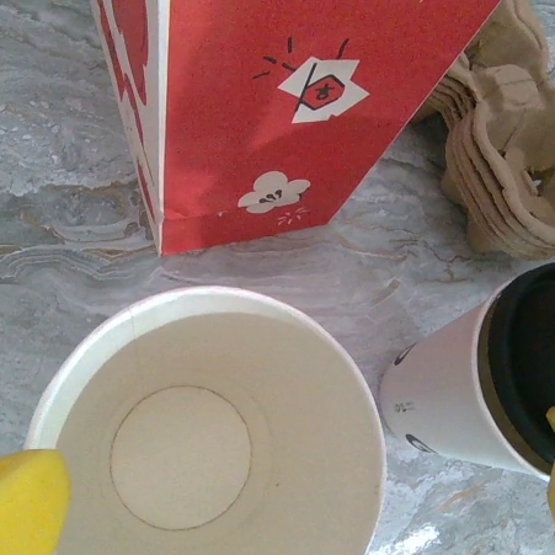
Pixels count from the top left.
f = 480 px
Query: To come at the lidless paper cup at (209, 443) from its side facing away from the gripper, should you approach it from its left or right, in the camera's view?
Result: left
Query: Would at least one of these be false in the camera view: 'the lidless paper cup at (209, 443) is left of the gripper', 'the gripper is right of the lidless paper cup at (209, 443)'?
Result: no
